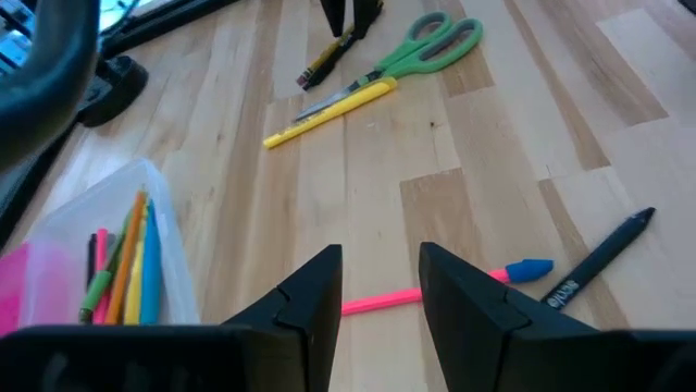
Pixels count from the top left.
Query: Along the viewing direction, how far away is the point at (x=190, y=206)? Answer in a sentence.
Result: That's 0.341 metres.
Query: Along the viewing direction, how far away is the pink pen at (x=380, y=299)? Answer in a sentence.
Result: That's 0.221 metres.
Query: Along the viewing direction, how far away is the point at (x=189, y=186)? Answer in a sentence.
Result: That's 0.359 metres.
